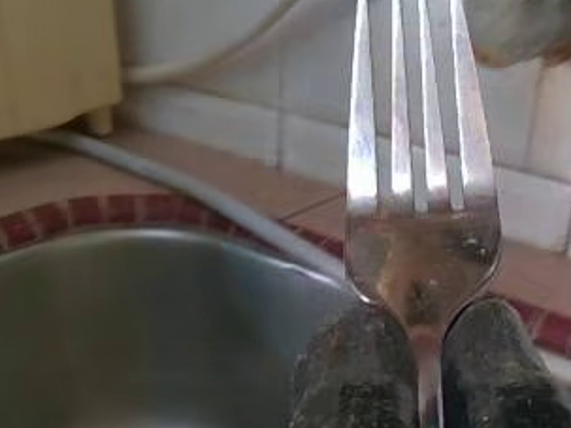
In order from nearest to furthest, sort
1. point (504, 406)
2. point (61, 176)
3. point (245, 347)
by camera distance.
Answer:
point (504, 406) < point (245, 347) < point (61, 176)

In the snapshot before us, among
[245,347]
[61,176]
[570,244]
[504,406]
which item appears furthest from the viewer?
[61,176]

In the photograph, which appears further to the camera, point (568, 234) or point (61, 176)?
point (61, 176)

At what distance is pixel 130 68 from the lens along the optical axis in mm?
538

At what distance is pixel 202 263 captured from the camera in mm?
409

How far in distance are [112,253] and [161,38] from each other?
0.169 metres

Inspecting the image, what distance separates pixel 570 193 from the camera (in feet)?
1.201

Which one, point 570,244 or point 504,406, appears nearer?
point 504,406

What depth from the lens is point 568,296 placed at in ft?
1.080

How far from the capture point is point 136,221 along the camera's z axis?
42.1cm

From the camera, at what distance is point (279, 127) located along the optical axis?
0.475 metres

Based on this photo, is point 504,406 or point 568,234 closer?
point 504,406

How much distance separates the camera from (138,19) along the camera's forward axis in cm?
52.5

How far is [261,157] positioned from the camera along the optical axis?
1.608ft

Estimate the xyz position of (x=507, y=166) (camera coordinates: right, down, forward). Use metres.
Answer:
(0.114, -0.024, 0.385)

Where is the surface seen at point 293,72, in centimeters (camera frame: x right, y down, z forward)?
(0.5, -8.2, 45.8)

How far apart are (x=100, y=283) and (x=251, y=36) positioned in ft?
0.534

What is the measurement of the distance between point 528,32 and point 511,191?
10.5 centimetres

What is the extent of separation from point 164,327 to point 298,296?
89 mm

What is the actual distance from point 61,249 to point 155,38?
0.578 ft

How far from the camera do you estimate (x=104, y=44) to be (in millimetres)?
503

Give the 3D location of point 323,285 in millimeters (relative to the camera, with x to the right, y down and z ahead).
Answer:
(18, 35, 364)

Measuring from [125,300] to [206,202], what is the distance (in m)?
0.069
